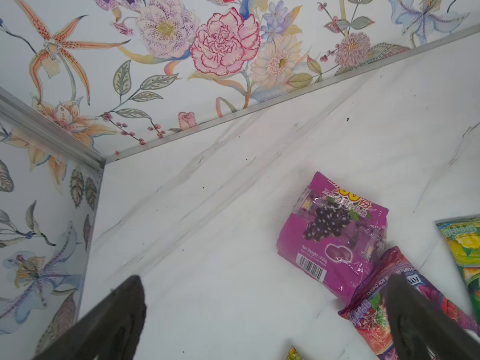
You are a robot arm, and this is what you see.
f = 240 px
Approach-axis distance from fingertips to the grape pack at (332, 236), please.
21.4 centimetres along the approach axis.
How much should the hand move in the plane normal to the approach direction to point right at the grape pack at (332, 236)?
It's 10.1 centimetres to the right and 18.7 centimetres down.
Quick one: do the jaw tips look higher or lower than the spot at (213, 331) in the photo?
In the photo, the jaw tips appear higher than the spot at (213, 331).
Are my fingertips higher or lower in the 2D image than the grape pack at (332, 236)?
The fingertips are lower in the 2D image.
